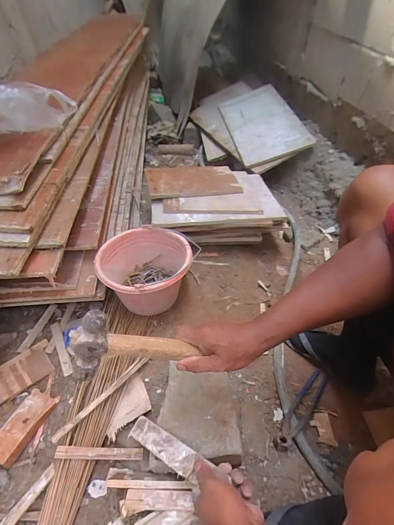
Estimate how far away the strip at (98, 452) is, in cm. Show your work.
Opposite edges: (55, 452), (143, 454)
True span ≈ 17.3 cm
Span in pixels = √((143 - 55)² + (454 - 452)²) = 88 px
Focal length ≈ 290 px
Distance = focal length · true span / span in pixels = 290 · 17.3 / 88 = 57.0 cm
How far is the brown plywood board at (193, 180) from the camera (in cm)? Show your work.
Opposite edges: (147, 184), (236, 178)
True span ≈ 31.3 cm
Span in pixels = √((236 - 147)² + (184 - 178)²) = 89 px
Distance = focal length · true span / span in pixels = 290 · 31.3 / 89 = 102.0 cm
